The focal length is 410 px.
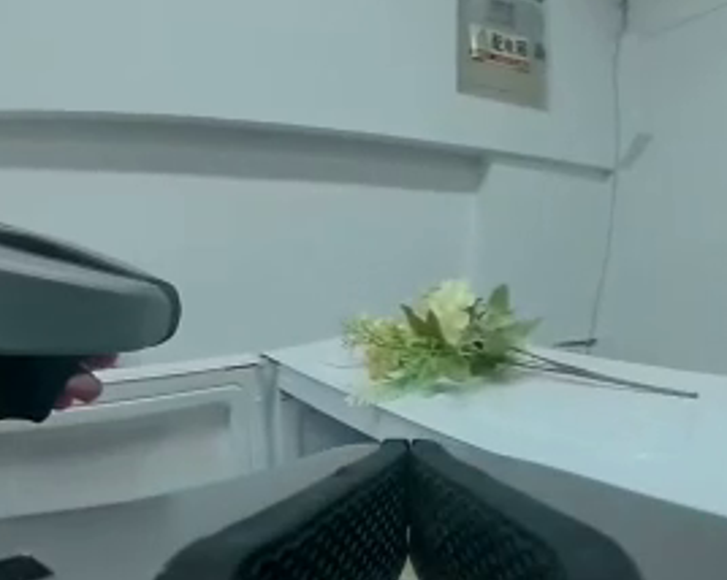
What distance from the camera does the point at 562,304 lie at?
166.7cm

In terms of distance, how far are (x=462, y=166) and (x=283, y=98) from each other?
29.10 inches

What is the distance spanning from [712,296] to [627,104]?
95.6 cm

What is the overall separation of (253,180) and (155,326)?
4.031 ft

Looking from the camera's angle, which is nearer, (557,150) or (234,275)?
(234,275)

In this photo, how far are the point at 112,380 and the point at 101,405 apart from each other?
2.5 centimetres

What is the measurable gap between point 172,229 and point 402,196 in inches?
31.31

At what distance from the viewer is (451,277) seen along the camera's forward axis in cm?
156.8

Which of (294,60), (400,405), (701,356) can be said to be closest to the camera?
(400,405)

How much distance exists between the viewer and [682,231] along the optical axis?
54.16 inches

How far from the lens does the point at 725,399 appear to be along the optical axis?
0.293 meters

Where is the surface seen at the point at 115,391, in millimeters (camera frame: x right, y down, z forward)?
(-235, 100, 364)

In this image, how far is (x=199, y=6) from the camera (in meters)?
1.042

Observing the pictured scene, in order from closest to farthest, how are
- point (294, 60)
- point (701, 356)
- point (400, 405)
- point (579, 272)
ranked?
point (400, 405), point (294, 60), point (701, 356), point (579, 272)

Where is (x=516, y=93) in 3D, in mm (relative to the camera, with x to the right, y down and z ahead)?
(608, -783, 1443)

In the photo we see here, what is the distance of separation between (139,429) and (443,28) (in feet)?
4.984

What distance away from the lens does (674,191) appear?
1.396 m

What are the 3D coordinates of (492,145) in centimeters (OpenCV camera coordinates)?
(48.0, -54.1, 141.6)

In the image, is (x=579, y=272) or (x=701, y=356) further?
(x=579, y=272)

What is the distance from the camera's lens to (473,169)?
5.042 feet

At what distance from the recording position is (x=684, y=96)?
4.222ft

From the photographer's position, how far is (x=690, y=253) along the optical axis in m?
1.351
